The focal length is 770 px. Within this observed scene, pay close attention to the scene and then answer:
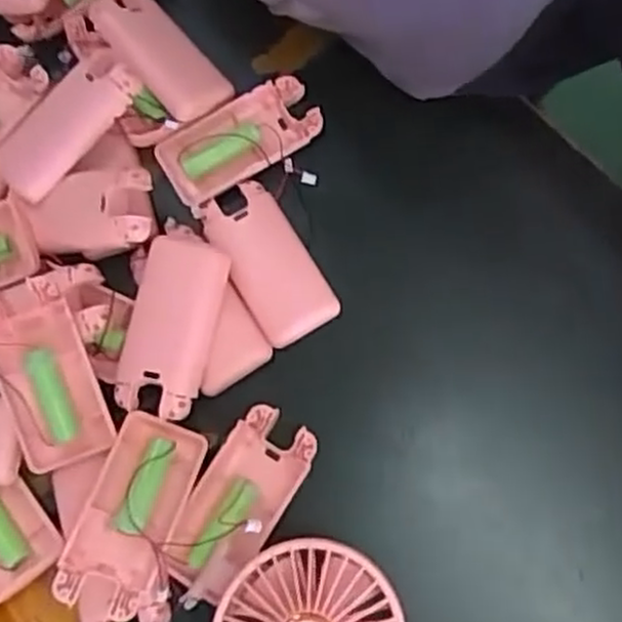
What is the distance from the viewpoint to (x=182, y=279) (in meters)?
0.41

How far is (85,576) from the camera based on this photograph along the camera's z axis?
1.254 feet

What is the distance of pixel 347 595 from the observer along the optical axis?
36.5cm

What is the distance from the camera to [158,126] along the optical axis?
0.44 metres

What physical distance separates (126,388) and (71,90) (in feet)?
0.56

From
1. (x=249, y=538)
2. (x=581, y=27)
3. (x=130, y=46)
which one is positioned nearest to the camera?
(x=581, y=27)

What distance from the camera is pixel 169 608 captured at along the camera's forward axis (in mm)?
401

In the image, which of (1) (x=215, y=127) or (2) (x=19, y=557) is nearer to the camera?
(2) (x=19, y=557)

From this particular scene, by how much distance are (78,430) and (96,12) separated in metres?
0.24

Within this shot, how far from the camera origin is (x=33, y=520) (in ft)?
1.38

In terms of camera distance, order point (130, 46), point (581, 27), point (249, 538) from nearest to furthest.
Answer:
1. point (581, 27)
2. point (249, 538)
3. point (130, 46)

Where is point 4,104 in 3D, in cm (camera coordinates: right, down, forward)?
(-17.7, -12.0, 45.0)

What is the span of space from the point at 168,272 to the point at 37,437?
10.6 cm

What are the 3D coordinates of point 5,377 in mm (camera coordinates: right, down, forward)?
(-153, 33, 401)

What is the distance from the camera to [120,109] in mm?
427

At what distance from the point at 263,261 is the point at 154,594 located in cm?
17.8

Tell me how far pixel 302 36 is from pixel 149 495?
27.8cm

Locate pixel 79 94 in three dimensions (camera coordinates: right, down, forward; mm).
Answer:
(-128, -120, 429)

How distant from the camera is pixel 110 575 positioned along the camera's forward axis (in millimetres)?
392

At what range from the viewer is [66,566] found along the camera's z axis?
37.8cm

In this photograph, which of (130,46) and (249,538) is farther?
(130,46)

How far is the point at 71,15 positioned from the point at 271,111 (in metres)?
0.13

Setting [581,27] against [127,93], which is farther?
[127,93]
